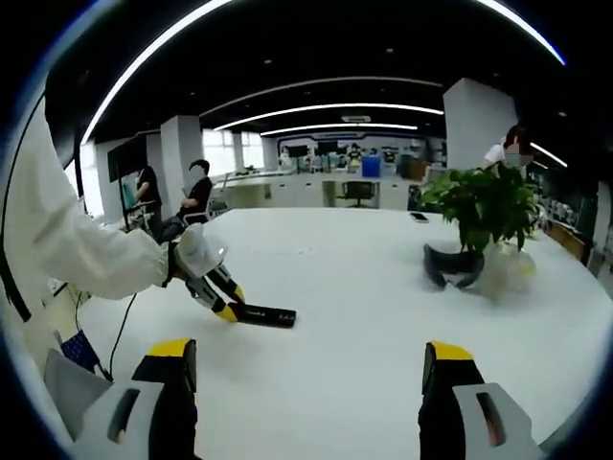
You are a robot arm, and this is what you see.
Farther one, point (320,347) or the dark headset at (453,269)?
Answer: the dark headset at (453,269)
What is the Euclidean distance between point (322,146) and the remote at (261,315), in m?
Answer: 4.994 metres
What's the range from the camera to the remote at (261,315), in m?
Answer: 0.369 metres
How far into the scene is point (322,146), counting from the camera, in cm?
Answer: 458.7 centimetres
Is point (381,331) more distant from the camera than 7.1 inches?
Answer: yes
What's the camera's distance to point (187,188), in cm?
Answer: 305.9 centimetres
